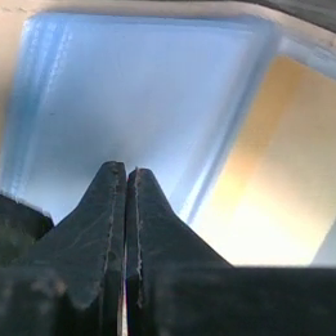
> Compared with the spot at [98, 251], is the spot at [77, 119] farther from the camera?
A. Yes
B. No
A.
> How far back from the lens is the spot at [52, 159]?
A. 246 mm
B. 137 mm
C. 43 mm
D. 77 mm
B.
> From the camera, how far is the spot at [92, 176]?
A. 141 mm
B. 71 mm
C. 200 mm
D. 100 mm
A.
